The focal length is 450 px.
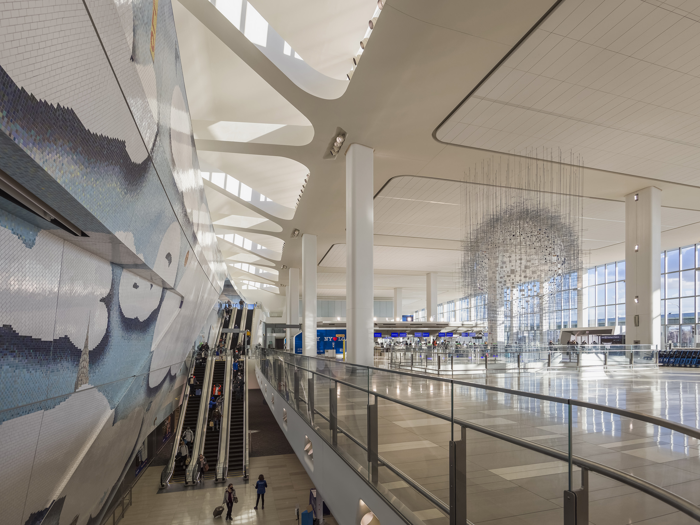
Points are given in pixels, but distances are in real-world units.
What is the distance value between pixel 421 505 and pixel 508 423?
1.54 meters

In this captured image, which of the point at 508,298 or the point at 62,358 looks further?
the point at 508,298

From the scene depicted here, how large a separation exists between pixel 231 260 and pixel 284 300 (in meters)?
29.4

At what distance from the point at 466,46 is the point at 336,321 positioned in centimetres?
4169

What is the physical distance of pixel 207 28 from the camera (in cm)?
1038

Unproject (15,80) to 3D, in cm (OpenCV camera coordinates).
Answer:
(-170, -92, 230)

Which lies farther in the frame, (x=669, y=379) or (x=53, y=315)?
(x=669, y=379)

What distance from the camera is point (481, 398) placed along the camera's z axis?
10.7 ft

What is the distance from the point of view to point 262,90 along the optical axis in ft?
40.8

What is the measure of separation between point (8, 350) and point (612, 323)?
127 feet

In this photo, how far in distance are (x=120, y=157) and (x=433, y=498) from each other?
160 inches

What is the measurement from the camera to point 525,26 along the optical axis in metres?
7.52

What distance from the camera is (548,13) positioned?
7.26 m

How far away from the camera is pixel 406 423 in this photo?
4313 mm

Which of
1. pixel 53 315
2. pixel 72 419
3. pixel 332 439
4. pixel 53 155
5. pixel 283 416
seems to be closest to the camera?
pixel 53 155

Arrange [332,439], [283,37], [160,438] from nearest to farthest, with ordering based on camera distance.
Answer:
[332,439] < [283,37] < [160,438]

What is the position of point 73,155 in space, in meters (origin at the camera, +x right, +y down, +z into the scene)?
(-1.92, -0.75, 3.15)

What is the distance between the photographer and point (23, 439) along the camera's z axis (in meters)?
3.49

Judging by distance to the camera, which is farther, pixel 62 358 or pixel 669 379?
pixel 669 379

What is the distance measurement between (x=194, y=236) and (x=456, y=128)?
7076mm

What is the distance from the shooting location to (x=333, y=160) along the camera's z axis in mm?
13105

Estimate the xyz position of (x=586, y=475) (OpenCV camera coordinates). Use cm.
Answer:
(121, 109, 229)

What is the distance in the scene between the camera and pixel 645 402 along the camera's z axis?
27.7 feet
